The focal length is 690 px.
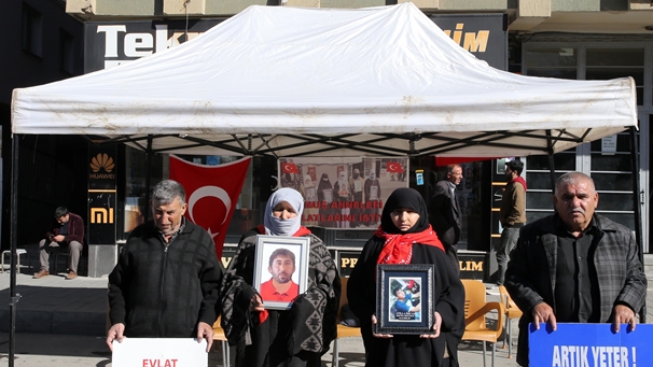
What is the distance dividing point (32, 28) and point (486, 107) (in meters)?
16.3

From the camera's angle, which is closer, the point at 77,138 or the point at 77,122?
the point at 77,122

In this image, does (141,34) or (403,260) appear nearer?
(403,260)

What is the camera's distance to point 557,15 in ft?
33.6

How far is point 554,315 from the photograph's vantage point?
3535mm

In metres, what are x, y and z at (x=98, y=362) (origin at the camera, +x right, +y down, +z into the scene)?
(-2.24, 1.76, 6.73)

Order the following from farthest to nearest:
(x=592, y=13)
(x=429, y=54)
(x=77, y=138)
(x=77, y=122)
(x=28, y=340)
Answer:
(x=77, y=138) > (x=592, y=13) > (x=28, y=340) > (x=429, y=54) > (x=77, y=122)

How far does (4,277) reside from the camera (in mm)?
10784

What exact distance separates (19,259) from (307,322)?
10148 millimetres

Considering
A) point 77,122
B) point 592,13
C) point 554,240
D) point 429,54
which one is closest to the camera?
point 554,240

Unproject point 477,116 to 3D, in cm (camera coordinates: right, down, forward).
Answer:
(102, -45, 463)

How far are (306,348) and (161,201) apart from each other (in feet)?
3.76

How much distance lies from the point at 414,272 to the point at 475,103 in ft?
5.15

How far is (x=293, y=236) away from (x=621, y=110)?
2.32 m

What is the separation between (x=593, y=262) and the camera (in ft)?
11.6

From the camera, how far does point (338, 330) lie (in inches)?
235

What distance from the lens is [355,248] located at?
10328 mm

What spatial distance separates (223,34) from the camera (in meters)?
6.35

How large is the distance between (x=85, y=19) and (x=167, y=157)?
2.50m

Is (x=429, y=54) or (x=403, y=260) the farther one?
(x=429, y=54)

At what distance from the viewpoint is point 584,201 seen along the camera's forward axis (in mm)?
3496

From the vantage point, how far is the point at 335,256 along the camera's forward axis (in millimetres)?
9667

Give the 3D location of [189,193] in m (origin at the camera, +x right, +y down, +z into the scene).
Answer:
(-1.32, 0.09, 6.59)
